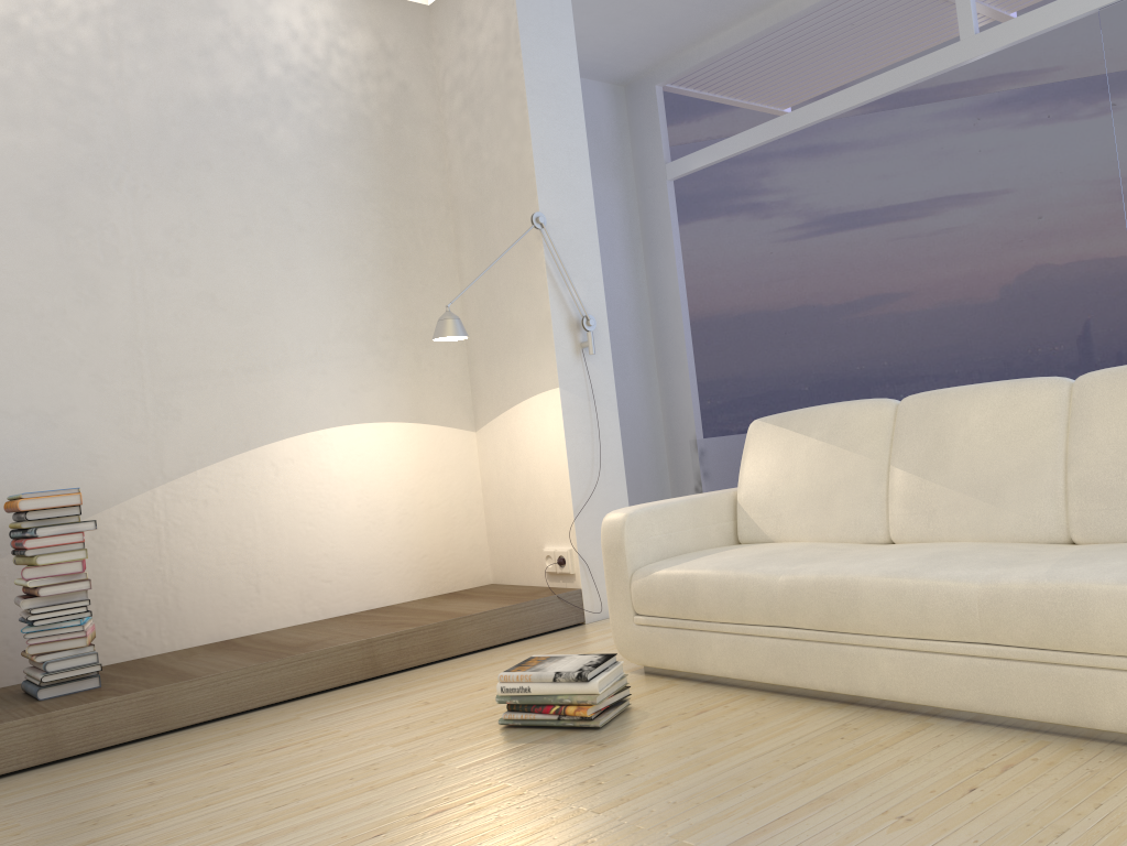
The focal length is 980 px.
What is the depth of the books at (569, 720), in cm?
293.1
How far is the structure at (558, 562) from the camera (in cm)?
455.1
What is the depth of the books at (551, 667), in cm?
293.8
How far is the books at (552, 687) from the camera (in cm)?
293.4
